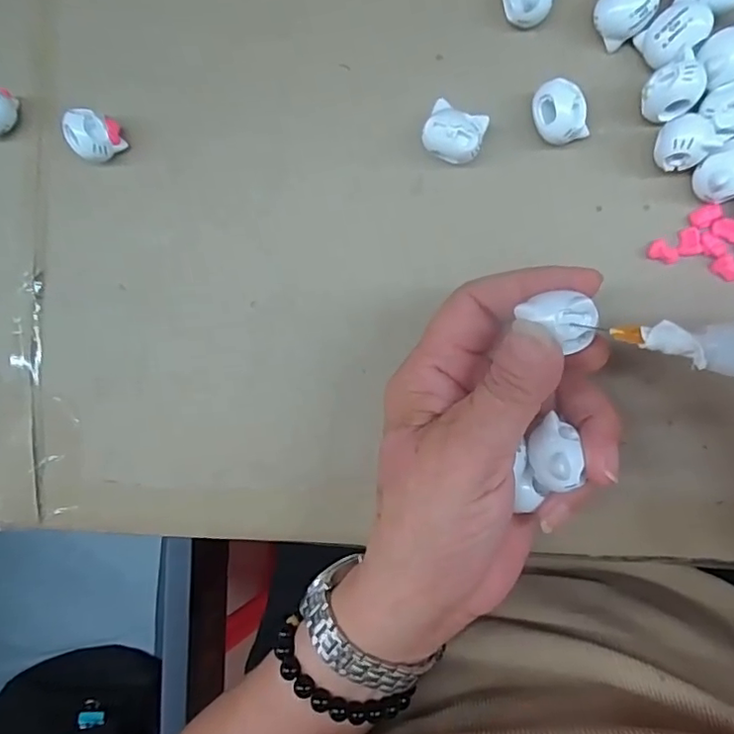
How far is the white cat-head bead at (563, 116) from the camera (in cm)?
23.9
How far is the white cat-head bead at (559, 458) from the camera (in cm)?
19.8
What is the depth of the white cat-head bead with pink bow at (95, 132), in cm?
26.8
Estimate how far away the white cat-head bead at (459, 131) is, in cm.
24.6
